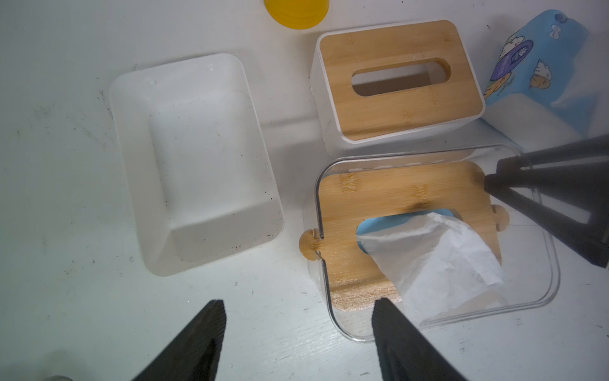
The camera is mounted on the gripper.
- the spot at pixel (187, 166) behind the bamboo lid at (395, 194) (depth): 2.3 inches
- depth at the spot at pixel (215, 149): 10.1 inches
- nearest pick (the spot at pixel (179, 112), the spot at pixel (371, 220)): the spot at pixel (371, 220)
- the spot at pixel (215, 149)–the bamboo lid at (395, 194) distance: 8.0 inches
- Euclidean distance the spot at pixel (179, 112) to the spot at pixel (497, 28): 19.0 inches
